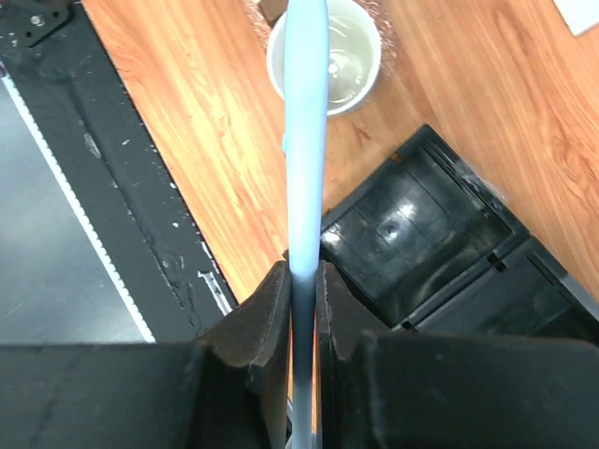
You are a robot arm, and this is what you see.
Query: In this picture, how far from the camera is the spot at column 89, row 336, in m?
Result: Somewhere near 0.502 meters.
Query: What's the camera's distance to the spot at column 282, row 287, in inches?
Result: I'd estimate 4.5 inches.
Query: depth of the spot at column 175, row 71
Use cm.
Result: It's roughly 42.0 centimeters from the lens.
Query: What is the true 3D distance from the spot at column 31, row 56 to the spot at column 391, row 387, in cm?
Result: About 54.7 centimeters apart.
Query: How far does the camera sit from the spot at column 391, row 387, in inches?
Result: 1.4 inches.
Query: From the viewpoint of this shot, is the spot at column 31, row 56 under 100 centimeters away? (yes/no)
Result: yes
